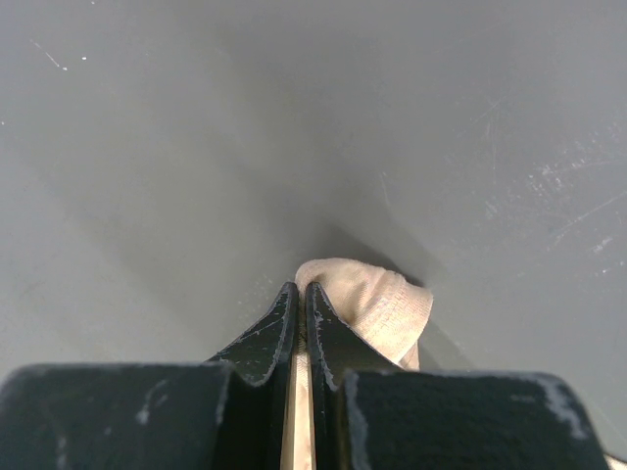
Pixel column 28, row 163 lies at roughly 7.8 in from the camera.
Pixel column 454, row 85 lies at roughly 5.8 in from the camera.
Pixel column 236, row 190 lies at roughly 7.0 in from the camera.
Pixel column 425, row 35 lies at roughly 5.7 in from the camera.
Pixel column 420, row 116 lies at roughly 6.0 in from the camera.
